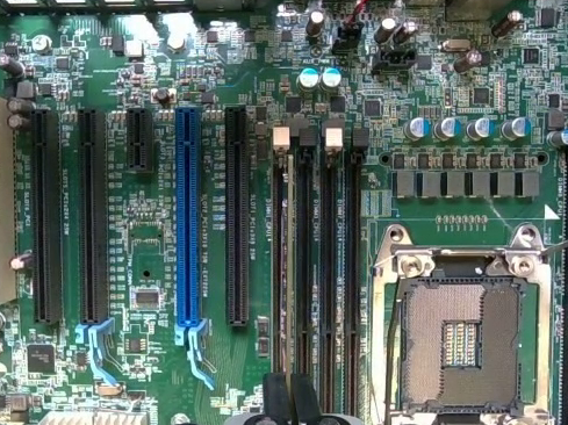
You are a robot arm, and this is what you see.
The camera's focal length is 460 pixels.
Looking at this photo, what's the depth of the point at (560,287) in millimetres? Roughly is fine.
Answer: 204
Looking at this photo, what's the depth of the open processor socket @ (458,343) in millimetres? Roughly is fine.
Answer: 202
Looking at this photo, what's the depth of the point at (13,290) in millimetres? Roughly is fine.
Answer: 186
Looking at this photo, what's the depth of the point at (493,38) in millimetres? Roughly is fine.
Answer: 200
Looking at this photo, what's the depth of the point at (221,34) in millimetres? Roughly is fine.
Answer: 194
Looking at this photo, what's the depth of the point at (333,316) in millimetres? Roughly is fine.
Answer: 198
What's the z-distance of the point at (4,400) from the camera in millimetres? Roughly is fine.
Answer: 192
